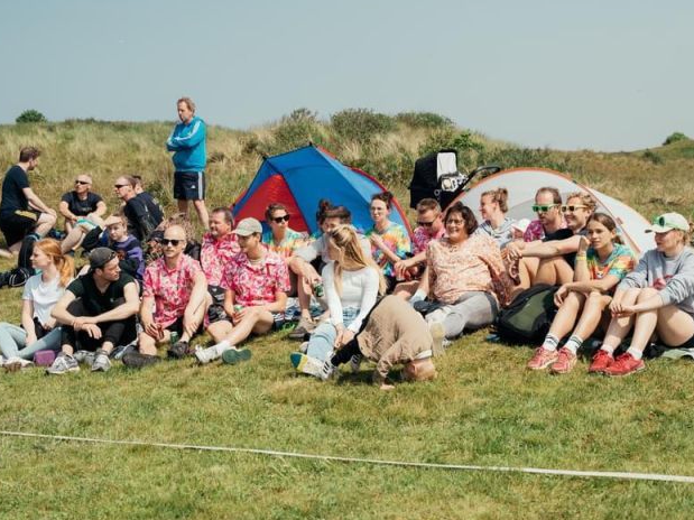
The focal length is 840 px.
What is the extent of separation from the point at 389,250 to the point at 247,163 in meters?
8.58

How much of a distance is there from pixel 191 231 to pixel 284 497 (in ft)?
16.4

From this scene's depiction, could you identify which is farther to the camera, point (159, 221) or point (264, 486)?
point (159, 221)

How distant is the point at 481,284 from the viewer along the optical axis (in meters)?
6.80

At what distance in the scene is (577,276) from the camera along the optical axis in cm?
611

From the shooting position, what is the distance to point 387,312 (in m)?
5.40

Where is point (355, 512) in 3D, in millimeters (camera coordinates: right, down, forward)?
(39, 1104, 3655)

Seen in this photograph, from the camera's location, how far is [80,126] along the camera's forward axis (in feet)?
67.9

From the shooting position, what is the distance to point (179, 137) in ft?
32.9

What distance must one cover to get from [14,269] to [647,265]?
7988mm

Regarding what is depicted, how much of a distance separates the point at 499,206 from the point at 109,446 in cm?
429

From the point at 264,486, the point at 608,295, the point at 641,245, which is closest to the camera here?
the point at 264,486

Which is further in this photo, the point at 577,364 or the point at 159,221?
the point at 159,221

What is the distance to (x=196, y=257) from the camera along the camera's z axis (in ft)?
26.7

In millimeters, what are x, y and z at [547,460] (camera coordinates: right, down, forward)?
(983, 981, 4106)

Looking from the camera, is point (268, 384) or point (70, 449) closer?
point (70, 449)

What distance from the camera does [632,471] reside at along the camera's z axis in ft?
12.9

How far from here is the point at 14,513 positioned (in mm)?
3831

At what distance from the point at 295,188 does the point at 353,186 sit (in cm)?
82

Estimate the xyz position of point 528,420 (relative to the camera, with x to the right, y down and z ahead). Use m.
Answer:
(1.01, 0.90, 4.67)

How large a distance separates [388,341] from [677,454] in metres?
1.94

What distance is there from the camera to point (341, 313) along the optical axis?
6035 millimetres

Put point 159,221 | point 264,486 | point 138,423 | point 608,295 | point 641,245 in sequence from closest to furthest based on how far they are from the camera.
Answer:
point 264,486
point 138,423
point 608,295
point 641,245
point 159,221
